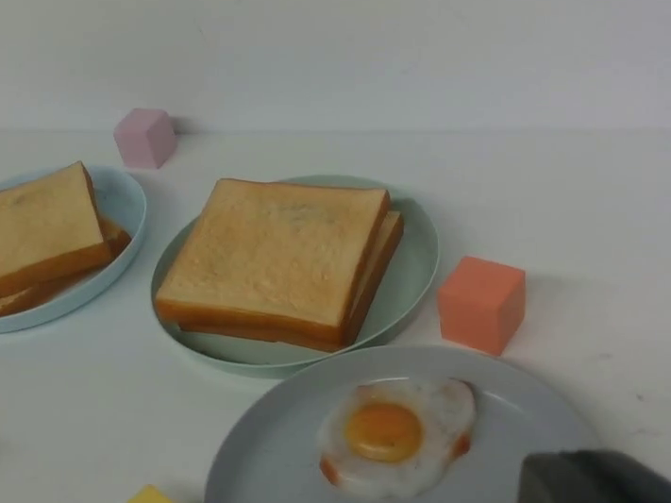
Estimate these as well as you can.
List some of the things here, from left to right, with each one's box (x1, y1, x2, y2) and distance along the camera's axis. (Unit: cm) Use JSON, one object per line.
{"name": "pink cube", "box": [114, 109, 176, 169], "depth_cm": 69.8}
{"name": "light green plate", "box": [151, 175, 440, 377], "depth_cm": 53.9}
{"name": "toast bread slice", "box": [154, 178, 390, 344], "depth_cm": 51.7}
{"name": "toast bread slice", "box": [180, 211, 404, 352], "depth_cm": 54.3}
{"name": "fried egg", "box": [317, 379, 476, 499], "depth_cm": 43.5}
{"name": "orange cube", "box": [438, 256, 526, 356], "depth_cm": 45.8}

